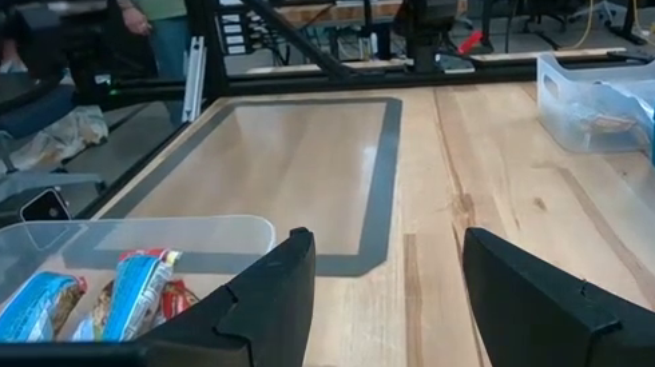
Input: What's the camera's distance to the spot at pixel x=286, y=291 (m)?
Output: Approximately 0.076 m.
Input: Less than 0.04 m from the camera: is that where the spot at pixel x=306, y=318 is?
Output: no
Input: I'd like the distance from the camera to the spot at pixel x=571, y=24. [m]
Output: 4.967 m.
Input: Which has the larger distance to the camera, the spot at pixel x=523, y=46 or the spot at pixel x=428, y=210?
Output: The spot at pixel x=523, y=46 is farther.
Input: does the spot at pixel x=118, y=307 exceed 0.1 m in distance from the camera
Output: yes
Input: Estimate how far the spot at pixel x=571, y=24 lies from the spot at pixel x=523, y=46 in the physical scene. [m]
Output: Best guess: 1.146 m.
